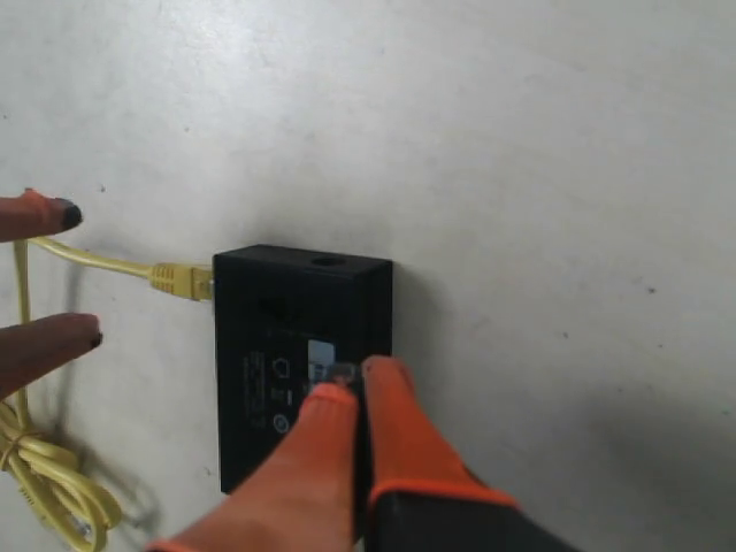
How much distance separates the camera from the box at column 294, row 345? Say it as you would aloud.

fifteen centimetres

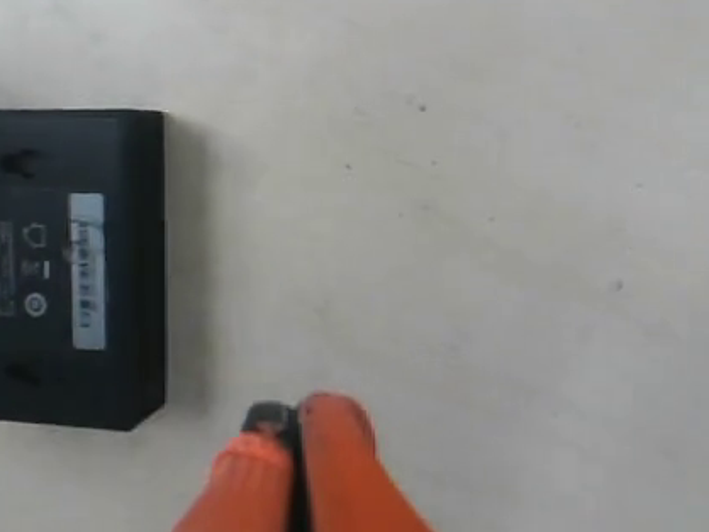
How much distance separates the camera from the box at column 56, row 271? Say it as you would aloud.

twenty-two centimetres

